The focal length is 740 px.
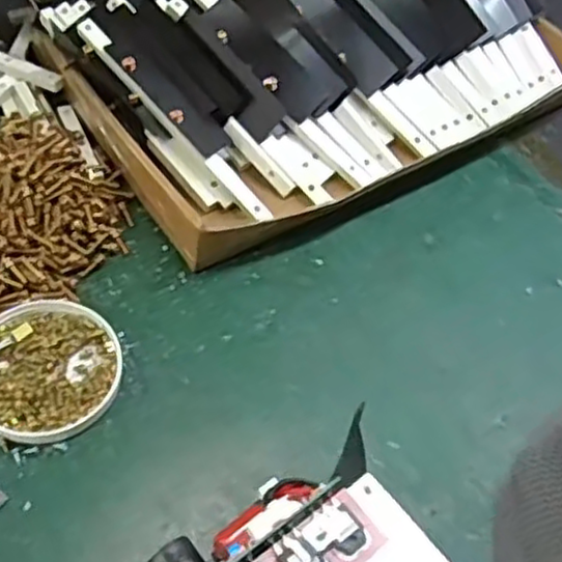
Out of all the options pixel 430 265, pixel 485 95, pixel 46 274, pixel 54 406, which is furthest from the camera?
pixel 485 95

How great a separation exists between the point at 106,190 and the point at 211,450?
0.222 m

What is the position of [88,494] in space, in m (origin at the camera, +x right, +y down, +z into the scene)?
(-0.116, 0.128, 0.439)

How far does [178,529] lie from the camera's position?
1.422ft

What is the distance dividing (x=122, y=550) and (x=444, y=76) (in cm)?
46.5

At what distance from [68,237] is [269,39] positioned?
0.728 feet

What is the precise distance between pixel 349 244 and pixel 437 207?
0.283 feet

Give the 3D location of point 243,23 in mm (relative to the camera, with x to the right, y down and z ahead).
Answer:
(-30, -204, 584)

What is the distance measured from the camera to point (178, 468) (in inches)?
17.94

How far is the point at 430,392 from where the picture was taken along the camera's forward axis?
0.514 metres

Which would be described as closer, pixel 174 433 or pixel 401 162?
pixel 174 433

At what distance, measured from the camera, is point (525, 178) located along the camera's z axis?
63.5 cm

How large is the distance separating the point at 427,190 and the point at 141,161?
0.237 m

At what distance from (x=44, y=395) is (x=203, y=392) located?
102 mm

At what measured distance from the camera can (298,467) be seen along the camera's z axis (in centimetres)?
46.3

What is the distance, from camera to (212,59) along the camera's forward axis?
0.577m

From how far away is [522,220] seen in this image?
0.599 meters

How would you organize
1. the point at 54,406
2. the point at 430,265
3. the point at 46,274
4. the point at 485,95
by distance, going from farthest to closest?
1. the point at 485,95
2. the point at 430,265
3. the point at 46,274
4. the point at 54,406

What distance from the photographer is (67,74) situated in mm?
592

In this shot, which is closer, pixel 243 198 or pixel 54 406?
pixel 54 406

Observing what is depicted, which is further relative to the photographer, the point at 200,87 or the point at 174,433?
the point at 200,87

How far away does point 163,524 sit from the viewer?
1.427ft

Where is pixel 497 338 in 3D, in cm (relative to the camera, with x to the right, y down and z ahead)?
(15.5, 4.1, 54.0)
